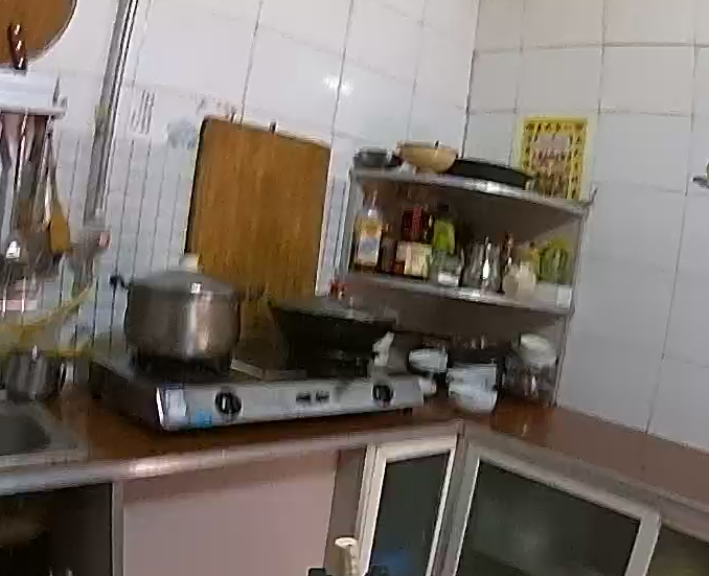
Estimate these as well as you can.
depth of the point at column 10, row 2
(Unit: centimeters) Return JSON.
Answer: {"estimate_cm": 122.2}
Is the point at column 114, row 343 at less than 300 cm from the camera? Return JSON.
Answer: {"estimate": true}
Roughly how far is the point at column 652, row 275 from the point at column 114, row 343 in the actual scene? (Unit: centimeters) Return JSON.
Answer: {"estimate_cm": 151.5}
